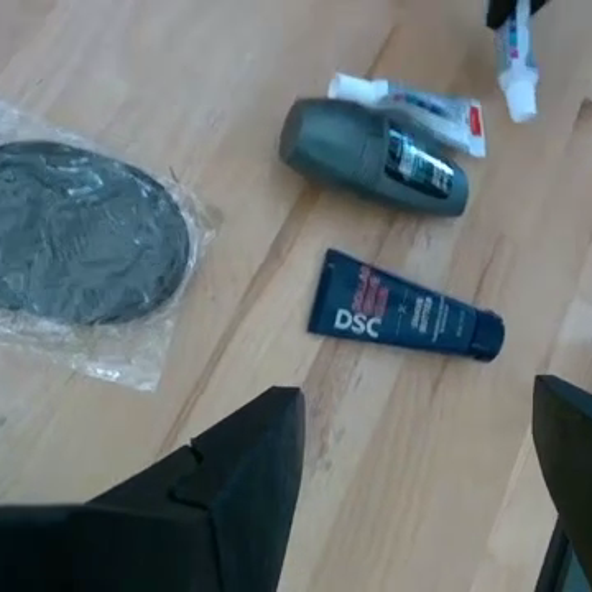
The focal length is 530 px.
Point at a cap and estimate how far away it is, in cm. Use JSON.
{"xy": [487, 337], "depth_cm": 28.9}
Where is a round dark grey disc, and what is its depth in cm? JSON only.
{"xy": [60, 231], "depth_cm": 22.8}
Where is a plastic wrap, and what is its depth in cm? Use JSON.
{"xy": [20, 239], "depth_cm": 22.2}
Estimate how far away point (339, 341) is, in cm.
28.4
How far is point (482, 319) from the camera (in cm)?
28.9
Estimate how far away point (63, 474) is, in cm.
22.7
